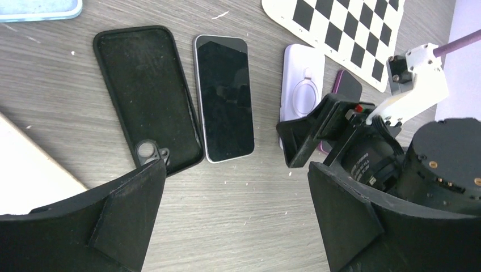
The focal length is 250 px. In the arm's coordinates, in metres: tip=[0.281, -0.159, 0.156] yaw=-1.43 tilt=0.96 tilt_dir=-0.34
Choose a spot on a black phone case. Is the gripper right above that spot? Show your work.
Black phone case: pixel (144, 76)
Going straight down, the gripper lands at: (165, 146)
Error right in the image ~ -0.022 m
Error up in the image ~ 0.073 m
Image right, in the arm's axes = (cos(yaw), sin(yaw)) = (cos(-1.43), sin(-1.43)) = (0.140, -0.990)
Image up, in the arm's axes = (-sin(yaw), cos(yaw)) = (0.990, 0.140)
Move = error right * image right + error up * image up = -0.022 * (0.140, -0.990) + 0.073 * (0.990, 0.140) = (0.069, 0.032) m
Target = tip + move = (0.281, -0.159) + (0.069, 0.032) = (0.350, -0.127) m
Length of the move = sqrt(0.069**2 + 0.032**2) = 0.076 m
Lined up (within 0.02 m)? 0.076 >= 0.02, so no
